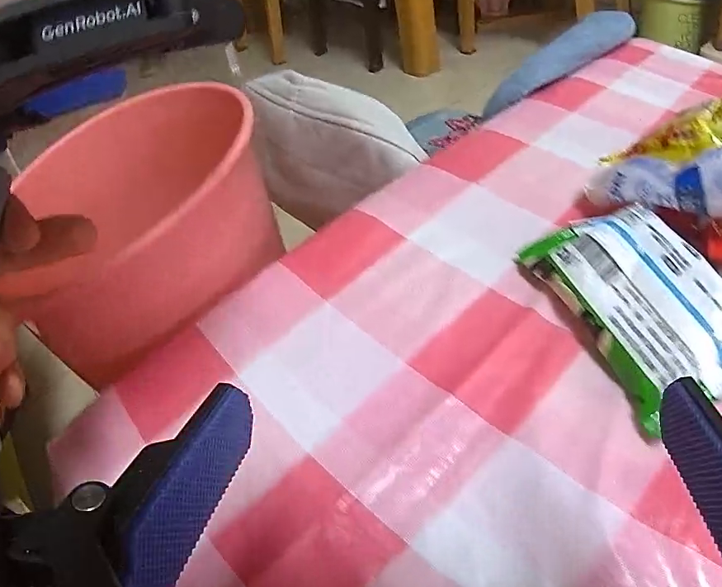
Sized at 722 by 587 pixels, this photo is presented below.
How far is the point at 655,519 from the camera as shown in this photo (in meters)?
0.147

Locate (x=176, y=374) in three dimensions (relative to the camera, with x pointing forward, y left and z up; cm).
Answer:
(23.8, 9.2, -4.0)

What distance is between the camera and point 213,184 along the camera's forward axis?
243 mm

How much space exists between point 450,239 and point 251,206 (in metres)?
0.116

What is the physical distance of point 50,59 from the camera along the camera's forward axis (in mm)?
98

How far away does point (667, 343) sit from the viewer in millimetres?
169

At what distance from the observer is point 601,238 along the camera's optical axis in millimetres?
203

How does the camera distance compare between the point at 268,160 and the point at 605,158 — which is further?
the point at 268,160

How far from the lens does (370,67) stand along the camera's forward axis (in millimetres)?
1453

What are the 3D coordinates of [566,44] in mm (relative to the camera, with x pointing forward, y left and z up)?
(369, -169, 212)

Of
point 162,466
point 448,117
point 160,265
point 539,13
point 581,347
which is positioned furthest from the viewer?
point 539,13

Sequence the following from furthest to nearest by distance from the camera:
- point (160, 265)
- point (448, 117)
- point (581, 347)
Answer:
point (448, 117), point (160, 265), point (581, 347)

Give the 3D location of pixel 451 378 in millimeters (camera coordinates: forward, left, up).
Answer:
(208, -37, -36)

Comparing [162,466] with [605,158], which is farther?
[605,158]

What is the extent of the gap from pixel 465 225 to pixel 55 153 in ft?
1.036

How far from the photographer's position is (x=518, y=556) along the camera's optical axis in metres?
0.154

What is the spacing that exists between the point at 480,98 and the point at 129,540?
135.1 cm

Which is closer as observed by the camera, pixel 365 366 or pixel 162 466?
pixel 162 466

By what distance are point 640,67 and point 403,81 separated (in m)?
1.108

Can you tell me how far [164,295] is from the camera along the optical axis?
9.72 inches

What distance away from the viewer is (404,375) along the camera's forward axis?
0.213m

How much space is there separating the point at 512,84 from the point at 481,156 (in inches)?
3.94

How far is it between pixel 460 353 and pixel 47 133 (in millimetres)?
2264
